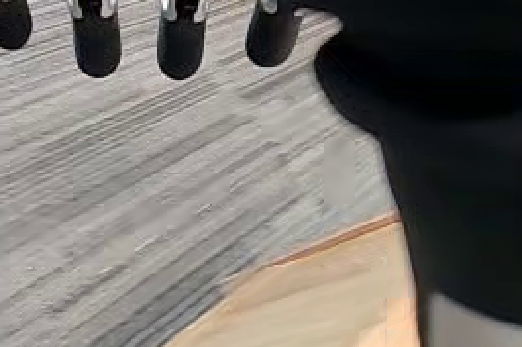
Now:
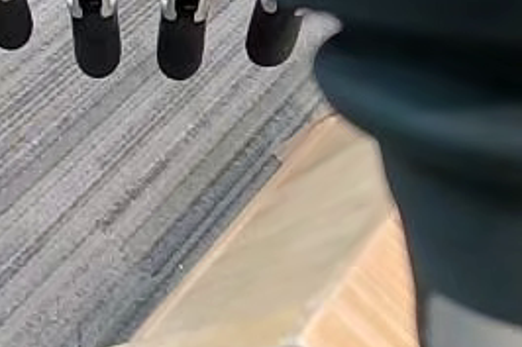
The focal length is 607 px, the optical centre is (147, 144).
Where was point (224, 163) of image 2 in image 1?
[173, 283]
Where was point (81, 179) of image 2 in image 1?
[44, 263]
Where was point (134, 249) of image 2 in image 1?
[76, 341]
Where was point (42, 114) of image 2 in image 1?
[24, 195]
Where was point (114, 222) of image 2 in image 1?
[64, 311]
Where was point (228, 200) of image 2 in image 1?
[169, 319]
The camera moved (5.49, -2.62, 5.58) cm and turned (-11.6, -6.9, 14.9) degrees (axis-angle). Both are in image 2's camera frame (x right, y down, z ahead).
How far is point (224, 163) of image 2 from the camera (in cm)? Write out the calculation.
In image 1: (173, 283)
Lens distortion: small
With the camera's turn undone = (173, 283) rotated by (11.6, 6.9, -14.9) degrees = (264, 139)
Disparity in x = 264 - 224 = 40 px
Pixels from centre = 264 - 147 = 117 px
Depth = (focal length × move right - pixels from centre × move ahead) / disparity = (607 × 5.49 - 117 × 5.58) / 40 = (3332.43 - 652.86) / 40 = 2679.57 / 40 = 67.0 cm
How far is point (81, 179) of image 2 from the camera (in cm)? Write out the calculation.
In image 1: (44, 263)
Lens distortion: small
With the camera's turn undone = (44, 263) rotated by (11.6, 6.9, -14.9) degrees = (136, 152)
Disparity in x = 136 - 81 = 55 px
Pixels from centre = 136 - 147 = -11 px
Depth = (focal length × move right - pixels from centre × move ahead) / disparity = (607 × 5.49 - (-11) × 5.58) / 55 = (3332.43 - (-61.38)) / 55 = 3393.81 / 55 = 61.7 cm
